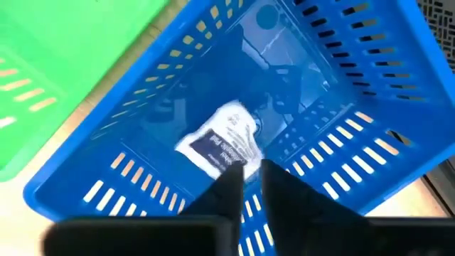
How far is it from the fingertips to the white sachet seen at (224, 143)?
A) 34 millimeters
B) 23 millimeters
A)
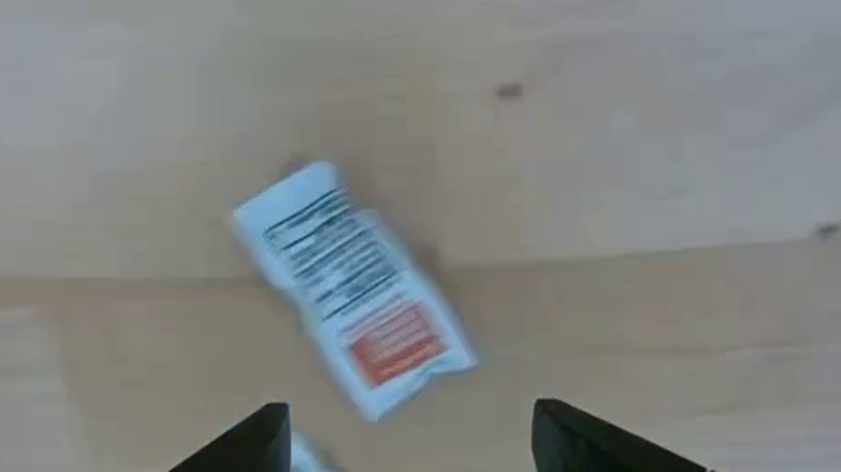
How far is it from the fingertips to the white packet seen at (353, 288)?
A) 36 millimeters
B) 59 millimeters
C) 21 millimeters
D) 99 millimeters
A)
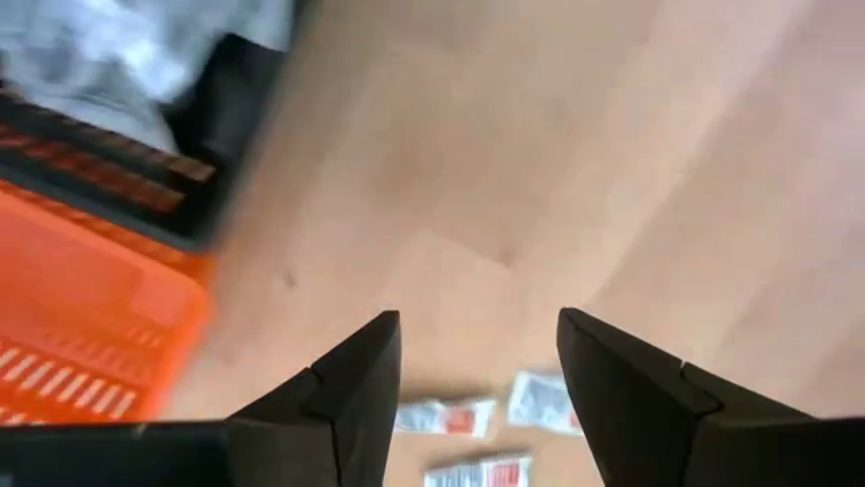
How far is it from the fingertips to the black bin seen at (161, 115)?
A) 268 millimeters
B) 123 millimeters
B)
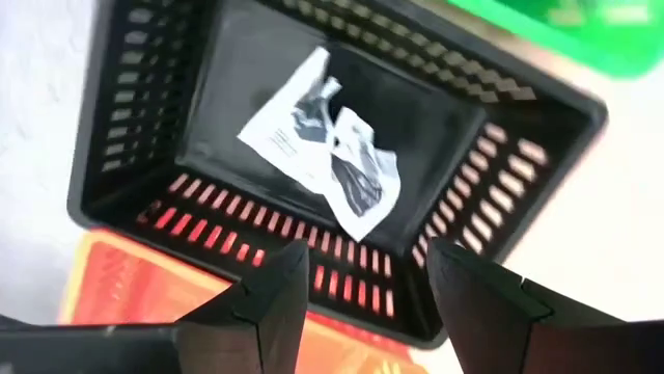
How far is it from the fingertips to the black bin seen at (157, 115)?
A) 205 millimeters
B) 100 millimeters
B)
